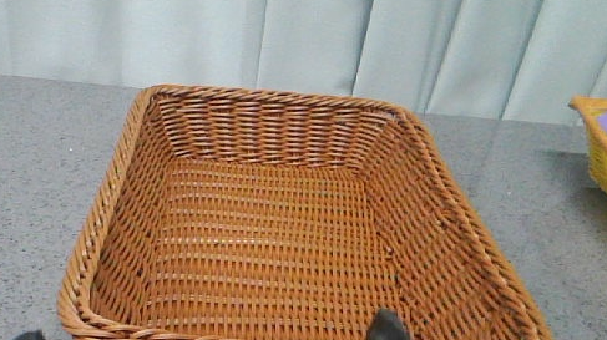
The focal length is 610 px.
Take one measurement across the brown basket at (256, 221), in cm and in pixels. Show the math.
Actual span ≈ 24.2 cm
Edge pixels: (77, 239), (501, 255)
Span in the image = sqrt((501 - 77)^2 + (255 - 239)^2) = 424 px
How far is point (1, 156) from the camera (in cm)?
54.5
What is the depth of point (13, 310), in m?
0.378
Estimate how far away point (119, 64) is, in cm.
71.4
